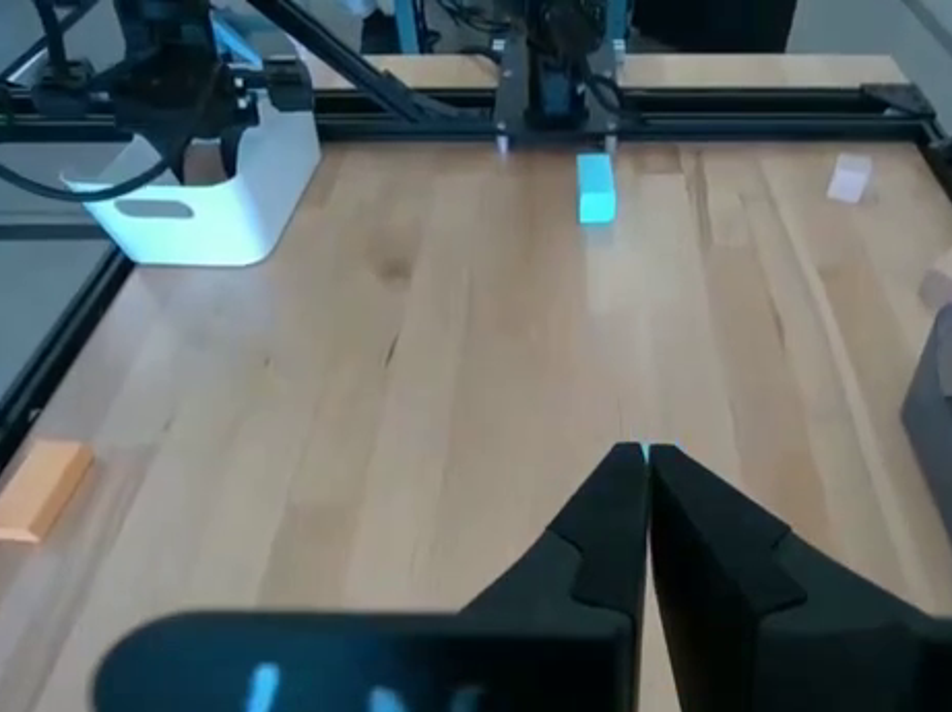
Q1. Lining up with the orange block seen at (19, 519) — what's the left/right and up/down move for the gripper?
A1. Move the gripper 0.336 meters left and 0.159 meters down.

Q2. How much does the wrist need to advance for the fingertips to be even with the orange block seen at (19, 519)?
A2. 0.234 meters or so.

